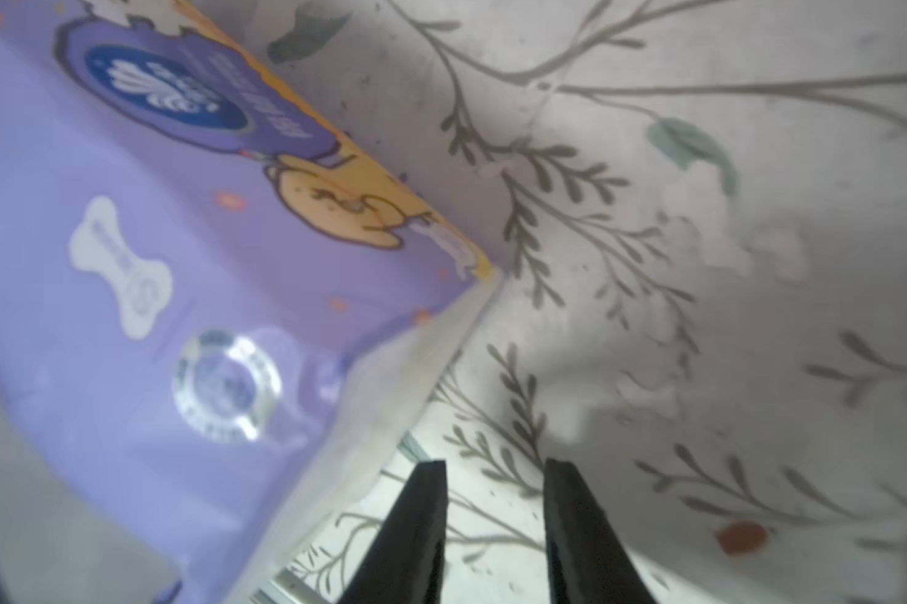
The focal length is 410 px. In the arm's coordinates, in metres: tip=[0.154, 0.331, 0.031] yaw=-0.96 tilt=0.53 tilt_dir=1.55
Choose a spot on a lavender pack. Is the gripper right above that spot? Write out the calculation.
Lavender pack: pixel (130, 223)
Where the gripper would land: (521, 449)
Error right in the picture ≈ -0.038 m
Error up in the picture ≈ 0.059 m
Picture right, in the arm's axes = (cos(yaw), sin(yaw)) = (cos(-0.96), sin(-0.96)) = (0.574, -0.819)
Picture up, in the arm's axes = (-sin(yaw), cos(yaw)) = (0.819, 0.574)
Move = error right * picture right + error up * picture up = -0.038 * (0.574, -0.819) + 0.059 * (0.819, 0.574) = (0.027, 0.065) m
Goal = tip + move = (0.154, 0.331) + (0.027, 0.065) = (0.181, 0.396) m
Distance to move = sqrt(0.027^2 + 0.065^2) = 0.070 m
Lined up (within 0.02 m)? 0.070 >= 0.02, so no
